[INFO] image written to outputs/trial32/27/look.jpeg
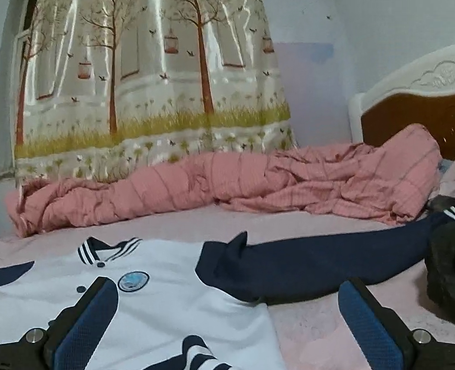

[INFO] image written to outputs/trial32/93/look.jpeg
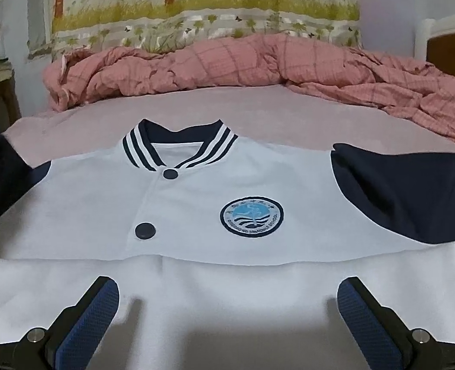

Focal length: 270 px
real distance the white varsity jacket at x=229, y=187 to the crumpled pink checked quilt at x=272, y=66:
0.769 meters
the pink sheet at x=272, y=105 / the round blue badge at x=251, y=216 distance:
0.485 meters
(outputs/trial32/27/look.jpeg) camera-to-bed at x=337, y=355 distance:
0.193 meters
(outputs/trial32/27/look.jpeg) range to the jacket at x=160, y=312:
0.323 meters
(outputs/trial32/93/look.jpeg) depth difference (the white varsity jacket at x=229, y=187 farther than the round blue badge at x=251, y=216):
0.052 meters
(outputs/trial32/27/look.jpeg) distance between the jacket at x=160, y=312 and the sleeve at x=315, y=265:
0.244 meters
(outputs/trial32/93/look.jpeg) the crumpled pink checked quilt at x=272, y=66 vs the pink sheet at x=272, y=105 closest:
The pink sheet
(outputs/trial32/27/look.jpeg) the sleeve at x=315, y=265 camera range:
0.387 meters
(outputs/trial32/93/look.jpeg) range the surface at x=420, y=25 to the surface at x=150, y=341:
1.748 meters
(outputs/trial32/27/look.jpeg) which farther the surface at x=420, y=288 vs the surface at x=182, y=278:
The surface at x=182, y=278
